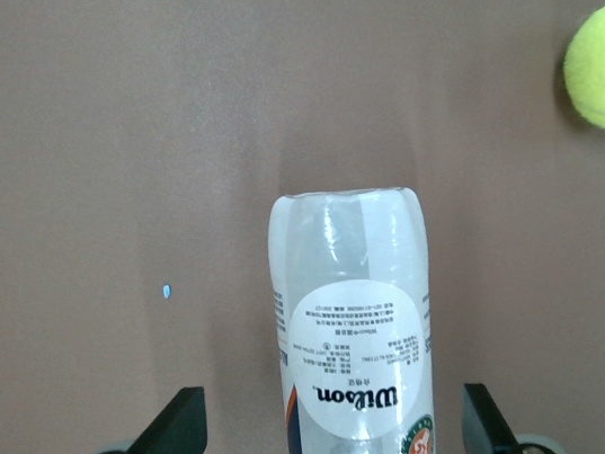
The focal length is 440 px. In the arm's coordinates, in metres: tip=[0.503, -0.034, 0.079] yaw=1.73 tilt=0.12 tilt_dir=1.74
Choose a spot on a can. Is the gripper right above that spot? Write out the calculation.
Can: pixel (355, 355)
Where the gripper would land: (331, 374)
Gap right in the image: about 0.010 m
Gap up in the image: about 0.007 m
Image right, in the arm's axes = (cos(yaw), sin(yaw)) = (cos(1.73), sin(1.73)) = (-0.159, 0.987)
Image up, in the arm's axes = (-sin(yaw), cos(yaw)) = (-0.987, -0.159)
Move = gap right * image right + gap up * image up = 0.010 * (-0.159, 0.987) + 0.007 * (-0.987, -0.159) = (-0.008, 0.009) m
Target = tip + move = (0.503, -0.034) + (-0.008, 0.009) = (0.495, -0.025) m
Length of the move = sqrt((-0.008)^2 + 0.009^2) = 0.012 m
Lined up (within 0.02 m)? 0.012 < 0.02, so yes
